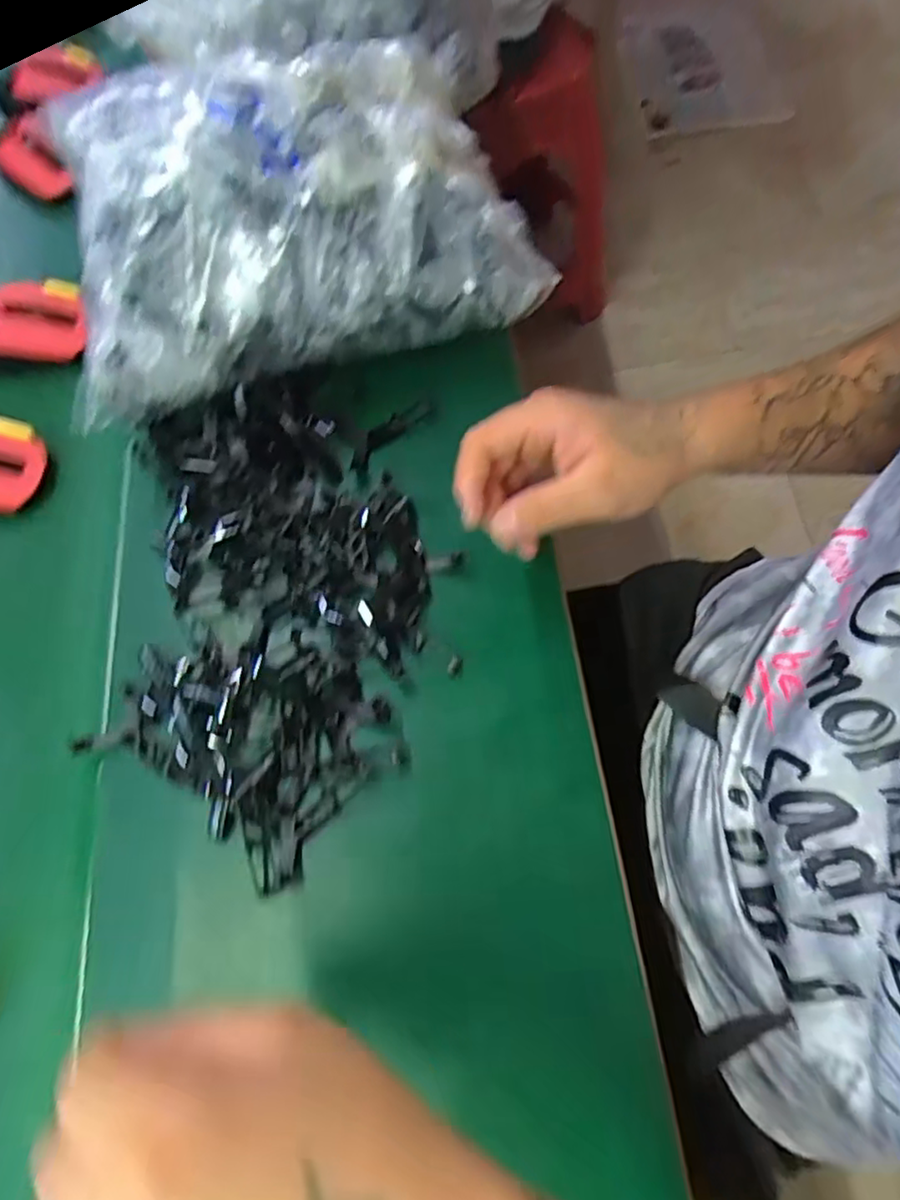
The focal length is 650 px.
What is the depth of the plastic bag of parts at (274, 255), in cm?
44.0
